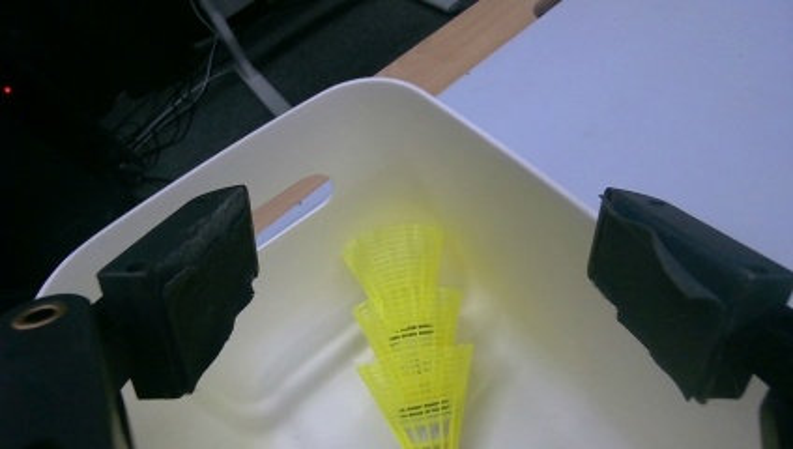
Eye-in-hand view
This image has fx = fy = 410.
1. How wide is the yellow shuttlecock at column 391, row 257 from the gripper's point of view?
About 5.5 cm across.
2. Compute the norm of the vector from the white plastic bin at column 571, row 388 to the yellow shuttlecock at column 391, row 257.
approx 12.4 cm
